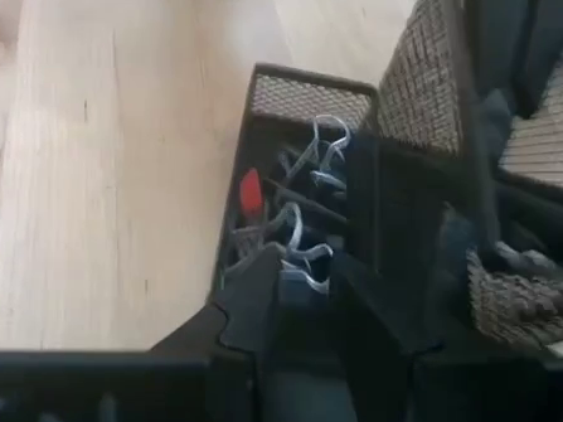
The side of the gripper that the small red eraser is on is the left.
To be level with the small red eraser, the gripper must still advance seven centimetres.
